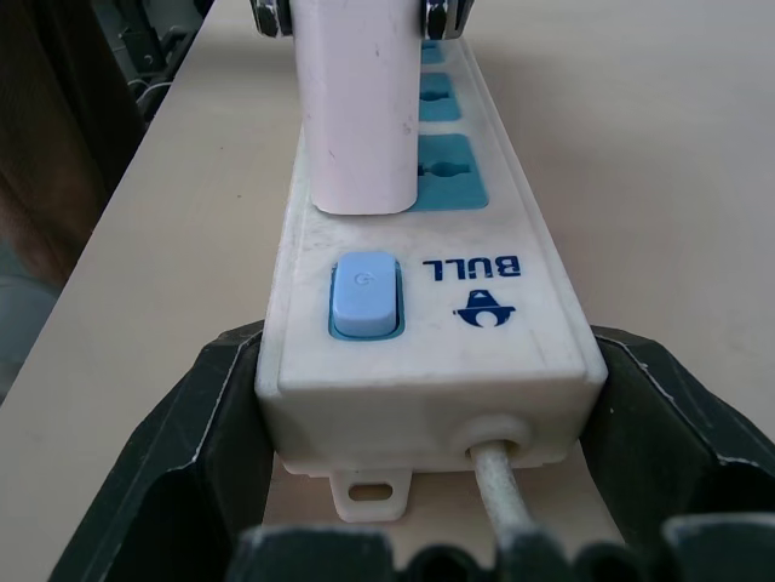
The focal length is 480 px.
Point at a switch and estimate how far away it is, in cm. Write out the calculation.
Location: (365, 302)
Edges: (333, 295), (396, 295)
Apparent size = 396 - 333 = 63 px
Real size: about 1.1 cm
Distance from the camera = focal length * real size / apparent size = 480 * 1.1 / 63 = 8.4 cm
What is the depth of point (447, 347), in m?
0.077
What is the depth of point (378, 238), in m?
0.096
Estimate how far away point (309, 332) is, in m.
0.080
